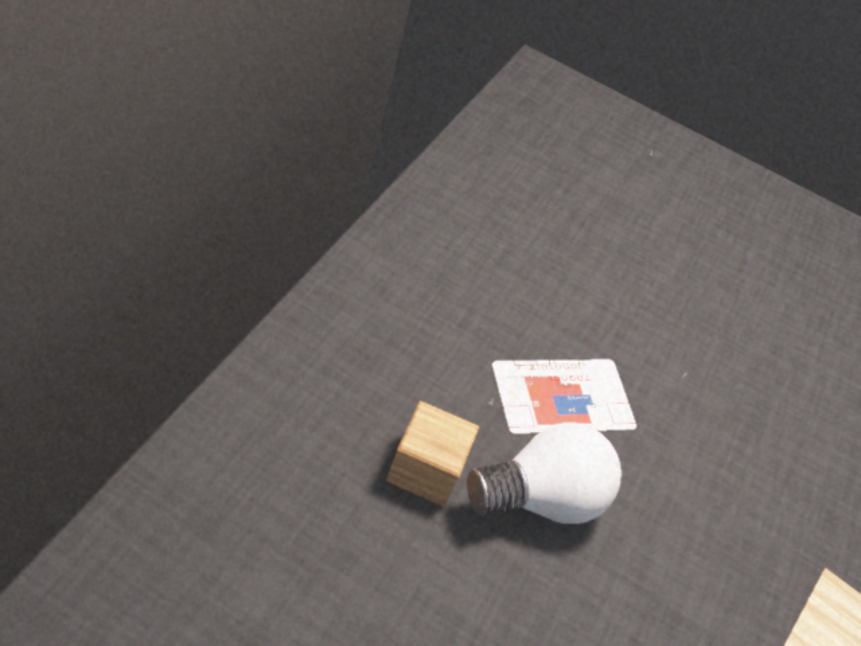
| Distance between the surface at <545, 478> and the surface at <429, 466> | 63 millimetres |
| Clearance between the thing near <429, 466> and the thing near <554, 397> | 38 millimetres |
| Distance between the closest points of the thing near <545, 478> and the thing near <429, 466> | 4 millimetres |
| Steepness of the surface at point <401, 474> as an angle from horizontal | 90° |
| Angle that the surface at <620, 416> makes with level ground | 0° |
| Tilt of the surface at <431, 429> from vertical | 90° |
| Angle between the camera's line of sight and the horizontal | 49° |
